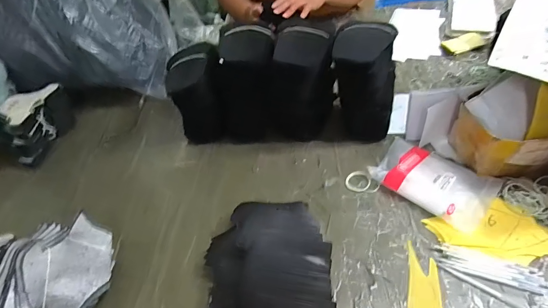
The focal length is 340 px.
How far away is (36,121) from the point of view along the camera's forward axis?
0.65m

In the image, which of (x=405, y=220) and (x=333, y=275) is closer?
(x=333, y=275)

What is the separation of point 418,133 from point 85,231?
53.7cm

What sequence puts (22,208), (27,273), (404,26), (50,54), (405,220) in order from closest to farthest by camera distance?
(27,273) → (405,220) → (22,208) → (50,54) → (404,26)

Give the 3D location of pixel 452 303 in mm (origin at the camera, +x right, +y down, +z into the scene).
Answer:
(216, 181, 414)

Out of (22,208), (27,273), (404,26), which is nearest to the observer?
(27,273)

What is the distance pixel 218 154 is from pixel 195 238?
0.603ft

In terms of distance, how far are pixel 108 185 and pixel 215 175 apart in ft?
0.64

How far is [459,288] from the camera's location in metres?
0.43

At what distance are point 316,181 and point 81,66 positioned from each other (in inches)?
21.31

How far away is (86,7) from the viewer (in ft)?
2.25

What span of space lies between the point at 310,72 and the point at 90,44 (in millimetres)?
448

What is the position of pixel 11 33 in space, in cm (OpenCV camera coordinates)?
(-51.6, -23.7, 67.1)

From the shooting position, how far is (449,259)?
1.485 feet

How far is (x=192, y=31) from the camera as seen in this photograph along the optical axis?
3.375 ft

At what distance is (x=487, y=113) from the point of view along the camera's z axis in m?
0.52

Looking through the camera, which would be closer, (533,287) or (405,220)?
(533,287)

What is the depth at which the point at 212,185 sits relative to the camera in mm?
592

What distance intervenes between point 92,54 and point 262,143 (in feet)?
1.25

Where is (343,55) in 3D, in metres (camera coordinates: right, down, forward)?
(0.114, -0.161, 0.560)

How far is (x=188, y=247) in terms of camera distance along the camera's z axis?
50.6 centimetres

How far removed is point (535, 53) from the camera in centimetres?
48.8

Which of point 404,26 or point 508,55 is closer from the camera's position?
point 508,55
